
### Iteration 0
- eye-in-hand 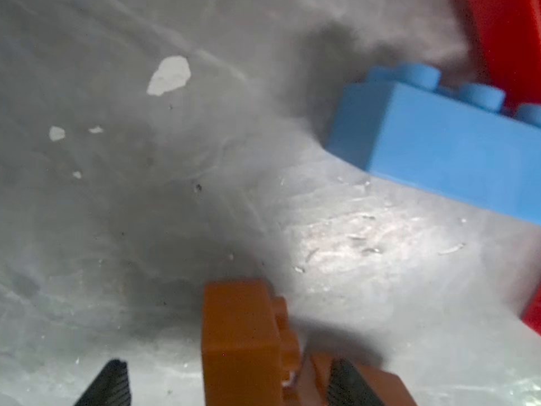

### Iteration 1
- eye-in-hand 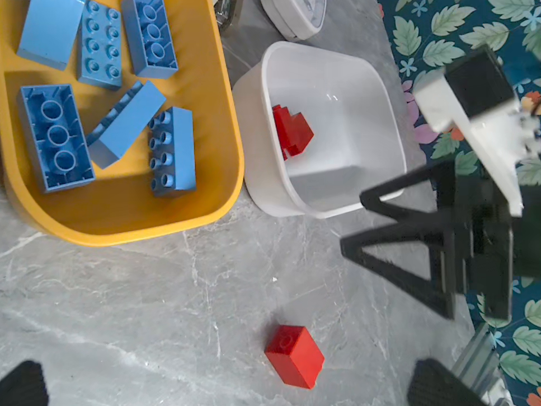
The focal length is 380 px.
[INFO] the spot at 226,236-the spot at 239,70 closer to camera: the spot at 226,236
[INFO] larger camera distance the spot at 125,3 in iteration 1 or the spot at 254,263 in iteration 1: the spot at 254,263 in iteration 1
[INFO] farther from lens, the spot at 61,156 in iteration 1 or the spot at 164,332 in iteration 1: the spot at 164,332 in iteration 1
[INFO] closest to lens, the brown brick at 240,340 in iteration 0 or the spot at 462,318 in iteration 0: the brown brick at 240,340 in iteration 0
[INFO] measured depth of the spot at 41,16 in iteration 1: 9.0 in
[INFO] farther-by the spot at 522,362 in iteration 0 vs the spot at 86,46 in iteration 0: 1.8 in
